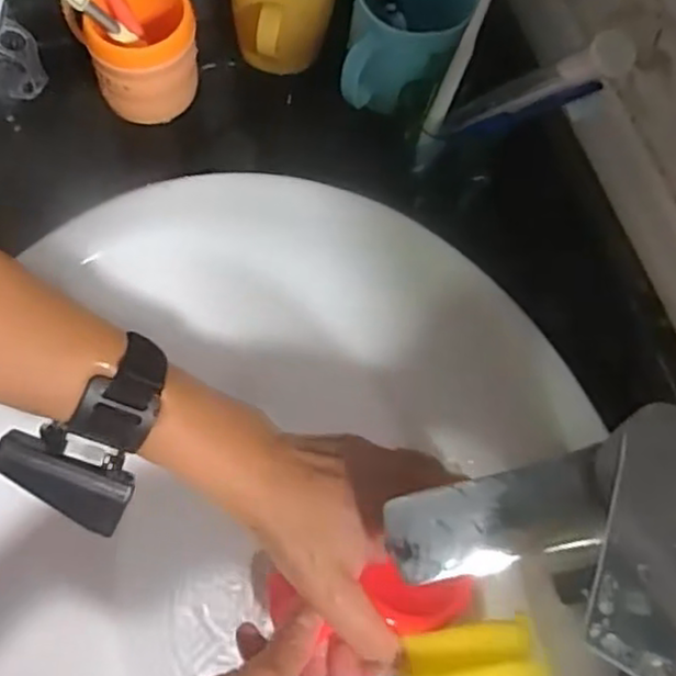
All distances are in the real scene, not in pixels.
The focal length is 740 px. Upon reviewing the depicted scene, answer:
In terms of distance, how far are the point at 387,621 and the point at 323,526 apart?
6.1cm

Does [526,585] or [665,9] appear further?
[526,585]

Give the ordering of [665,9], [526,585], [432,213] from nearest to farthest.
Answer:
[665,9]
[526,585]
[432,213]

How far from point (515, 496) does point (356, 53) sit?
293 mm

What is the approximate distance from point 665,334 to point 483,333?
0.346ft

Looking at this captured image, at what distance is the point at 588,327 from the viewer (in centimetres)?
52.2

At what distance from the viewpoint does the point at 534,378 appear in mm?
499

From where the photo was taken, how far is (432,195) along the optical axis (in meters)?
0.563

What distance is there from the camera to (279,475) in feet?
1.276

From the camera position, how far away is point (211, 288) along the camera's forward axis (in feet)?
1.685

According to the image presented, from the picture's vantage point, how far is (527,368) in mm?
502

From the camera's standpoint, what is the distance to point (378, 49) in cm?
48.5

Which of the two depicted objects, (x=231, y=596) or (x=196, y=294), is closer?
(x=196, y=294)

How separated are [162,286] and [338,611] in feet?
0.774

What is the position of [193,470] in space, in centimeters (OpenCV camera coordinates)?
(-7.1, 6.2, 37.1)

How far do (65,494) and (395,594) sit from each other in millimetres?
175

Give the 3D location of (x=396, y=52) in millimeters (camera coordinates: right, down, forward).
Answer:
(40, -194, 488)

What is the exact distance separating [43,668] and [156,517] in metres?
0.120

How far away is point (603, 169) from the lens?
46.9 centimetres

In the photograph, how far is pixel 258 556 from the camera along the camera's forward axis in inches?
23.31

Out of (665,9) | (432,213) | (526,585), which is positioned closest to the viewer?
(665,9)

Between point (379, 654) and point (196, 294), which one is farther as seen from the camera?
point (196, 294)

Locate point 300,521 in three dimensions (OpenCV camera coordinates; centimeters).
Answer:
(-2.0, 8.8, 38.7)
